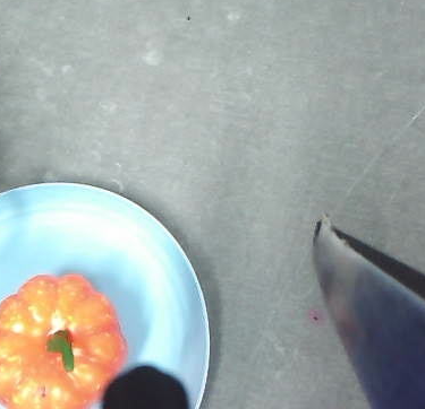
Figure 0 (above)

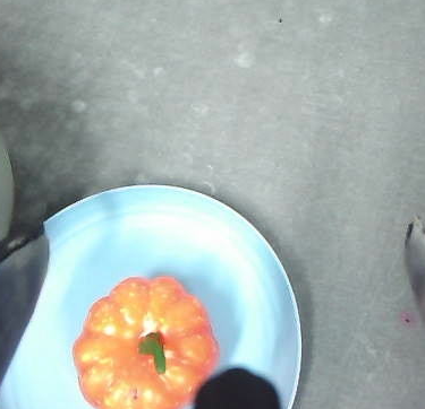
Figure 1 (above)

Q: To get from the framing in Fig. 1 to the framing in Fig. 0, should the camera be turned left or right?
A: right
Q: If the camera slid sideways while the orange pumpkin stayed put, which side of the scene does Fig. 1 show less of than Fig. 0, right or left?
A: right
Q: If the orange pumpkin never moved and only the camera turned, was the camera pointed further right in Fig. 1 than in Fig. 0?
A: no
